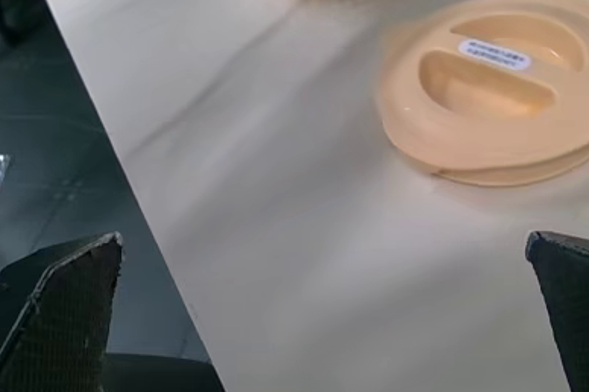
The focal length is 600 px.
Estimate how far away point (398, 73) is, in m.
0.324
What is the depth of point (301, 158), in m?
0.336
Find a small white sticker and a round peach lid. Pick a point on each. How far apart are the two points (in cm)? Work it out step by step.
Small white sticker: at (506, 58), depth ≈ 30.0 cm
Round peach lid: at (506, 88), depth ≈ 29.9 cm
Offset in the image plane ≈ 1.6 cm
Depth offset = 30.0 − 29.9 = 0.1 cm
Straight-line distance = √(offset in the image plane² + depth offset²) = √(1.6² + 0.1²) = 1.6 cm
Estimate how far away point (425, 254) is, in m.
0.278
